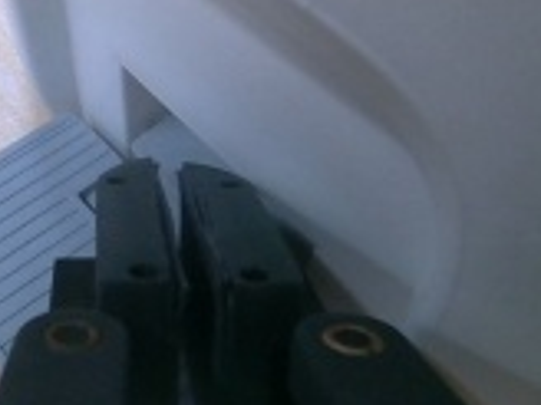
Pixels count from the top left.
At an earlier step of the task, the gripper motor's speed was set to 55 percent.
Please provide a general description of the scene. Two dark gripper fingers extend into the view toward a pale, smooth object with a recessed opening. A grey piece with parallel dark lines lies to the left of the fingers. The image is somewhat dim and blurry.
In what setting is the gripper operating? The gripper is close to the side of a pale, smooth object, with a small area of beige surface visible at the edge of the view.
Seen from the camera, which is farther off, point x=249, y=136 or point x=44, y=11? Point x=44, y=11.
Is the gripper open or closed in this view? The gripper is nearly closed, with only a narrow gap between its two fingers.
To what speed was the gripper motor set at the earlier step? The gripper motor was set to 55 percent speed.
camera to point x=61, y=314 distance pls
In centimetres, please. 6.9cm.
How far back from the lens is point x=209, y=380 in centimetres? 8.1cm.
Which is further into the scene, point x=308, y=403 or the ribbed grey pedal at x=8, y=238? The ribbed grey pedal at x=8, y=238.
